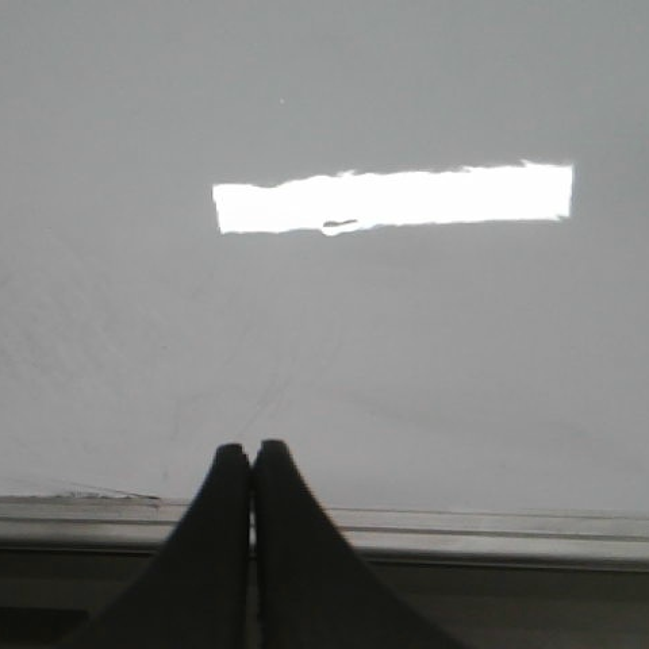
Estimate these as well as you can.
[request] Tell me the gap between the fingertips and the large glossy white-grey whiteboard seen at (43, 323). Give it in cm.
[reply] Approx. 23.8 cm
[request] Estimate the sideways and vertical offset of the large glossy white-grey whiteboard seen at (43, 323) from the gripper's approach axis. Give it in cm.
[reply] Left 10.1 cm, down 5.1 cm
